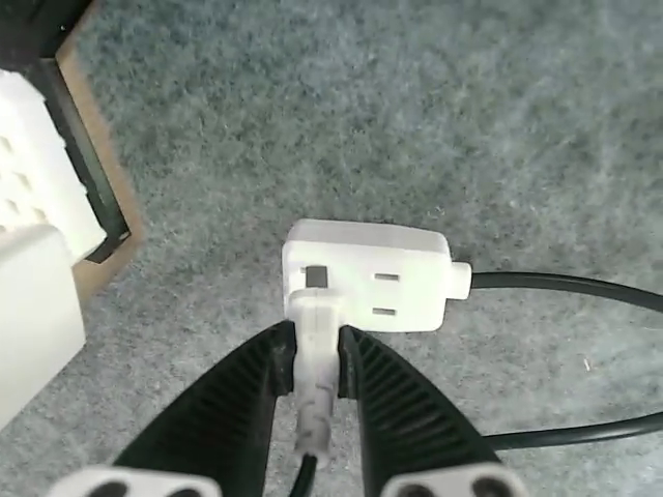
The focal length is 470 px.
The spot at [55, 320] is how far from the camera?
5.2 in.

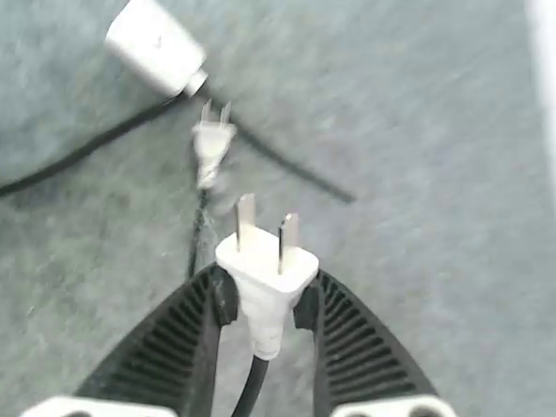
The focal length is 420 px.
The white two-prong plug located at [268, 270] is how far from the camera?
4.8 in.

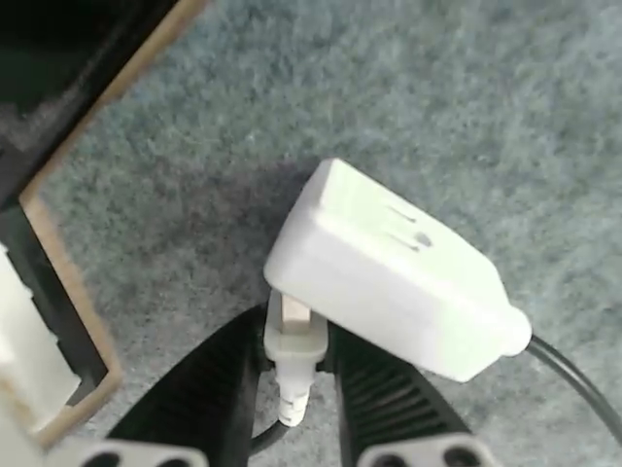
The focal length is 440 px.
The small white two-prong plug located at [293, 359] is how far from the camera?
4.1 in.

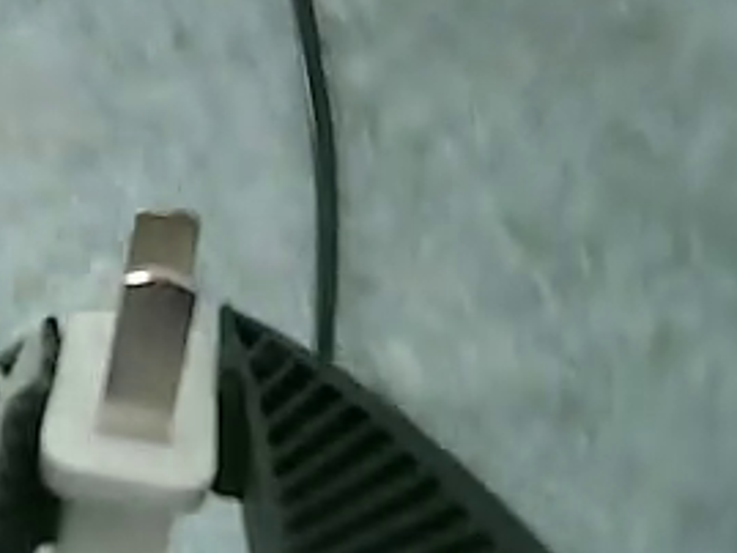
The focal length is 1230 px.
The spot at [719, 343] is how far from the camera?
11.9 in.

